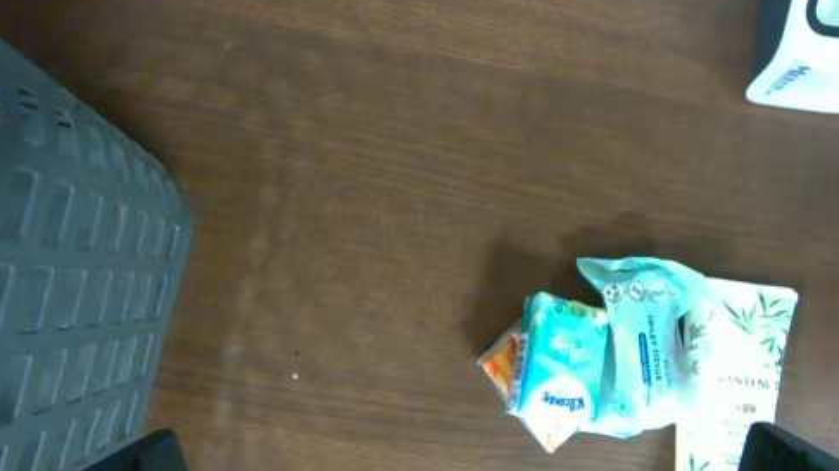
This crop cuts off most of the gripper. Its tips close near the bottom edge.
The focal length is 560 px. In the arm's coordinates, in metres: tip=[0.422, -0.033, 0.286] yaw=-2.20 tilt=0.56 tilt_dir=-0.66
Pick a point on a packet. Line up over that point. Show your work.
Packet: at (648, 287)
Where the gripper would land: (454, 353)
Gap right in the image ≈ 0.122 m
Gap up in the image ≈ 0.044 m
Image right, in the arm's axes = (cos(yaw), sin(yaw)) = (cos(-2.20), sin(-2.20)) = (-0.589, -0.808)
Image up, in the arm's axes = (-sin(yaw), cos(yaw)) = (0.808, -0.589)
Move = gap right × image right + gap up × image up = 0.122 × (-0.589, -0.808) + 0.044 × (0.808, -0.589) = (-0.036, -0.124) m
Goal = tip + move = (0.422, -0.033) + (-0.036, -0.124) = (0.386, -0.157) m
Distance to move = √((-0.036)² + (-0.124)²) = 0.129 m
Lined up before moving (within 0.02 m)? 0.129 ≥ 0.02, so no
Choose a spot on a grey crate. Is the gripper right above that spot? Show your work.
Grey crate: at (54, 225)
Where the gripper would land: (454, 353)
Gap right in the image ≈ -0.167 m
Gap up in the image ≈ 0.061 m
Image right, in the arm's axes = (cos(yaw), sin(yaw)) = (cos(-2.20), sin(-2.20)) = (-0.589, -0.808)
Image up, in the arm's axes = (-sin(yaw), cos(yaw)) = (0.808, -0.589)
Move = gap right × image right + gap up × image up = -0.167 × (-0.589, -0.808) + 0.061 × (0.808, -0.589) = (0.148, 0.099) m
Goal = tip + move = (0.422, -0.033) + (0.148, 0.099) = (0.570, 0.066) m
Distance to move = √(0.148² + 0.099²) = 0.178 m
Lined up (within 0.02 m)? 0.178 ≥ 0.02, so no
